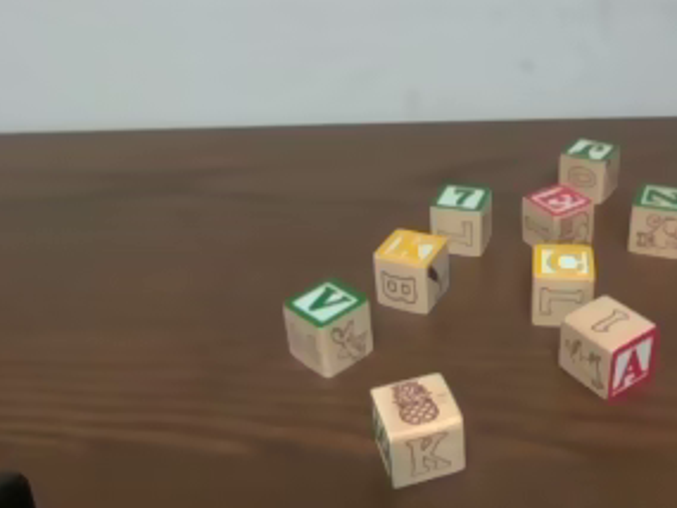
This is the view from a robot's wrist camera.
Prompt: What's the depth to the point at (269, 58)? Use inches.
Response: Looks like 24.1 inches.

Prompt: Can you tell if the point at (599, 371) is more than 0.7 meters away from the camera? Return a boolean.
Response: False

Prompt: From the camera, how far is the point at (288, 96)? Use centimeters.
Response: I'd estimate 62.7 centimeters.

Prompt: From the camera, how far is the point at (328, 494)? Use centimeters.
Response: The depth is 30.8 centimeters.

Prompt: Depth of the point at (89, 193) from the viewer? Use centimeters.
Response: 56.6 centimeters from the camera.

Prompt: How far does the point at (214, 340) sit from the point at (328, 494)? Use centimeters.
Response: About 12.1 centimeters, straight-line.

